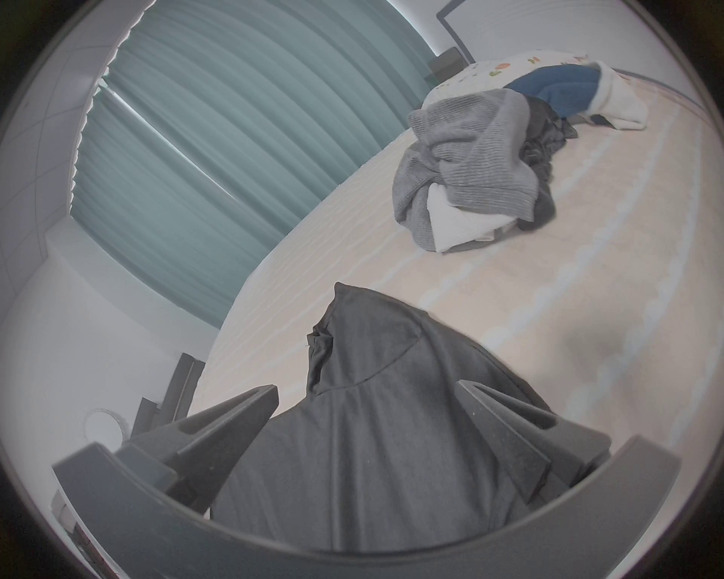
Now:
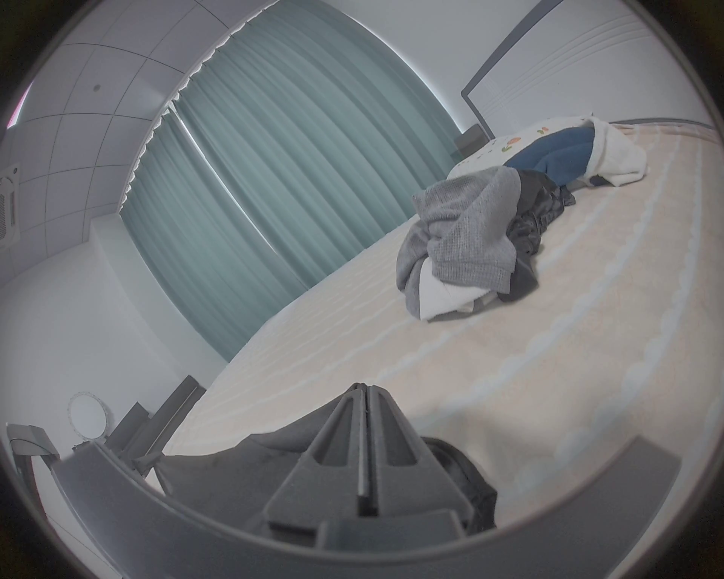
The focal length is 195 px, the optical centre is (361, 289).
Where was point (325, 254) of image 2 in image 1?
[297, 196]
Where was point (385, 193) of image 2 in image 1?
[355, 123]
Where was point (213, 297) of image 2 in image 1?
[187, 268]
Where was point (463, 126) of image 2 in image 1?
[438, 49]
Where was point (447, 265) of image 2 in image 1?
[471, 190]
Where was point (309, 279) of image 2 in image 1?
[285, 228]
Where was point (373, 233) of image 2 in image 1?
[348, 170]
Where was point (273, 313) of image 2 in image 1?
[253, 269]
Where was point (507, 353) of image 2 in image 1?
[538, 282]
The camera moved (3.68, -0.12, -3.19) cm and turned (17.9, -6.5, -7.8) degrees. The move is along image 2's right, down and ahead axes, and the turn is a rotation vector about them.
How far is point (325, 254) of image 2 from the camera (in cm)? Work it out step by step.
Match in image 1: (297, 196)
Lens distortion: small
Corrected for the turn = (297, 196) rotated by (-17.9, 6.5, 7.8) degrees = (333, 259)
Disparity in x = 333 - 325 = 8 px, too small to triangulate
Depth: about 152.8 cm
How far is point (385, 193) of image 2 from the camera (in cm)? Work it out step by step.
Match in image 1: (355, 123)
Lens distortion: too large to triangulate
Depth: about 133.3 cm
